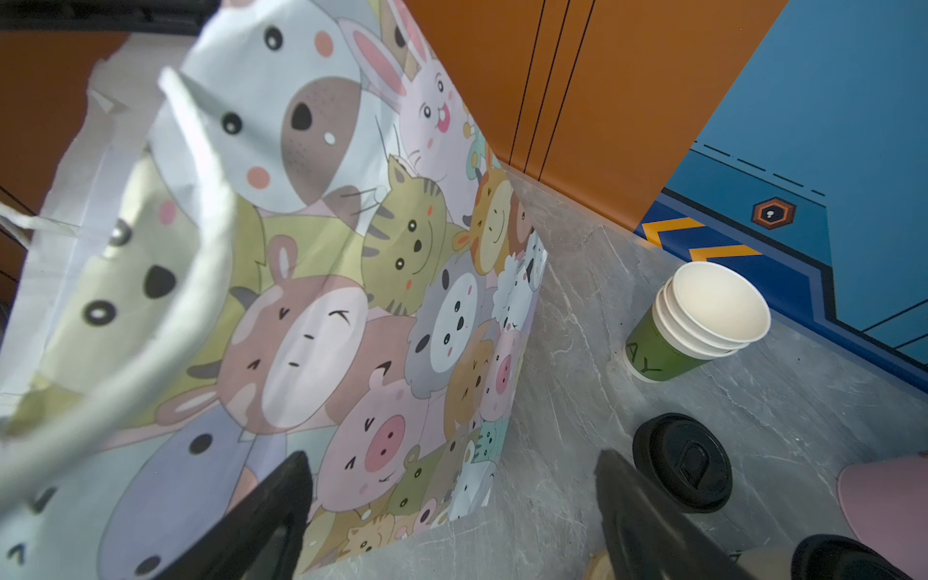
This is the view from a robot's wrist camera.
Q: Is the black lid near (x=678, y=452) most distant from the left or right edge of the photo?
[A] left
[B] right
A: A
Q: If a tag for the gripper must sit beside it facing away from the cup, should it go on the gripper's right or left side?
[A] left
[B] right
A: A
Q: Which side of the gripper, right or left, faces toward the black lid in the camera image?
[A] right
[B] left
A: A
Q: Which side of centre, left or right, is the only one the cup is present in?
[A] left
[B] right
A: B
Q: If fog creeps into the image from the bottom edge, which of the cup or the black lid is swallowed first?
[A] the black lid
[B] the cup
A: A
